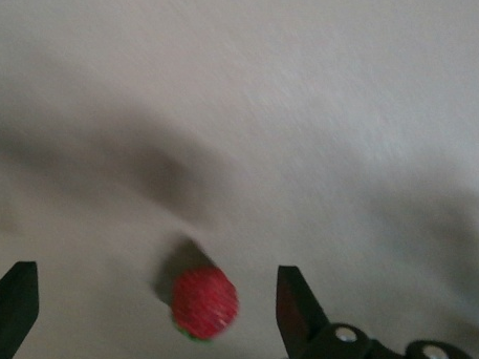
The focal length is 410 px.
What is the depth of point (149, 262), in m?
0.192
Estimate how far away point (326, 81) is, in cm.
17.7
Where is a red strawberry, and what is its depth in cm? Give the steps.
Pixel: (204, 303)
Endpoints: (204, 267), (204, 339)
Size in the image = 339 - 267 = 72 px
Physical size ≈ 3.2 cm
Distance = focal length * physical size / size in the image = 410 * 3.2 / 72 = 18.2 cm
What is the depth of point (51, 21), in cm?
16.1
